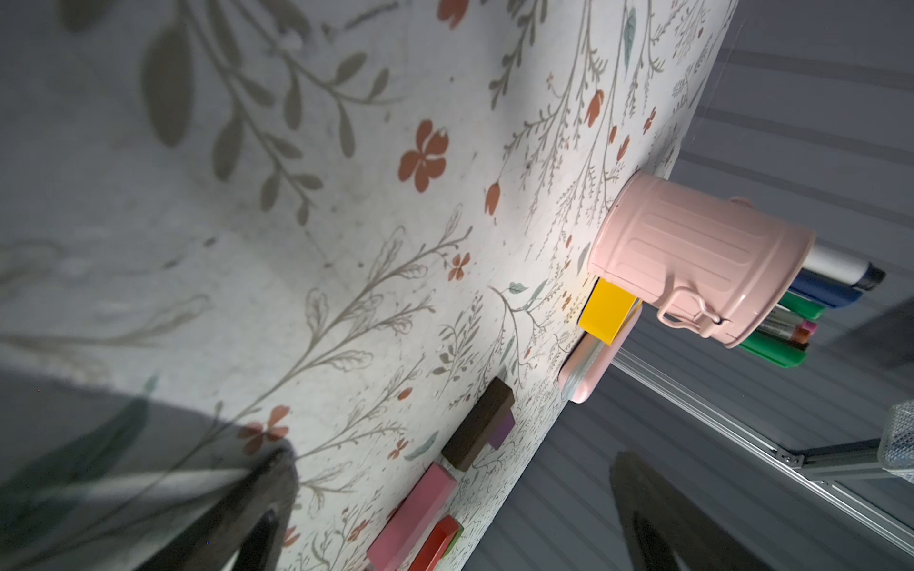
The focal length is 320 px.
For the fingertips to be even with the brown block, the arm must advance 0.094 m.
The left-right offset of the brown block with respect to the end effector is 0.023 m right.
